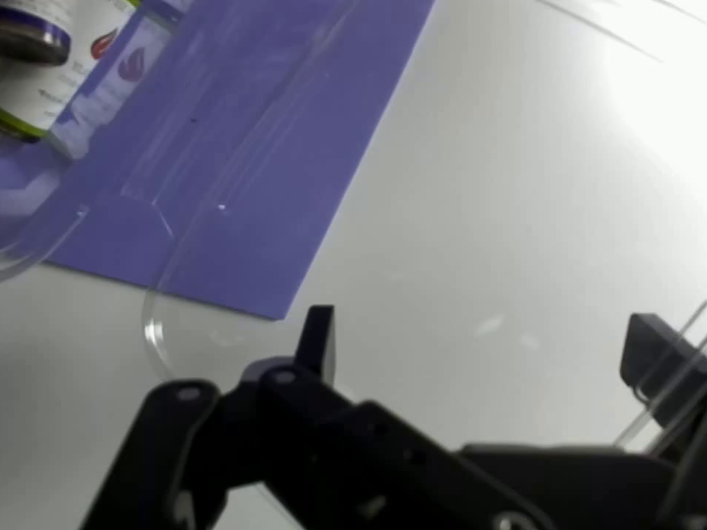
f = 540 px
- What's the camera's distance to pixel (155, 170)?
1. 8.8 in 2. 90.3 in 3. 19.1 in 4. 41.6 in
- 1
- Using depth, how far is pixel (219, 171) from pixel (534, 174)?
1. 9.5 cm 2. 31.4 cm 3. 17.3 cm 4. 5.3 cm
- 3
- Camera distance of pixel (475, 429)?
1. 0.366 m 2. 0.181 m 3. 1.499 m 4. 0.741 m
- 1
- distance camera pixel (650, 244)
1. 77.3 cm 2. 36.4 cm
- 2
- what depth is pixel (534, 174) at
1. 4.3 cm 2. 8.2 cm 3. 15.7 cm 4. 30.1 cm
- 4
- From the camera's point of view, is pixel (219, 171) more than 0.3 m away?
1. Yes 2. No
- 2
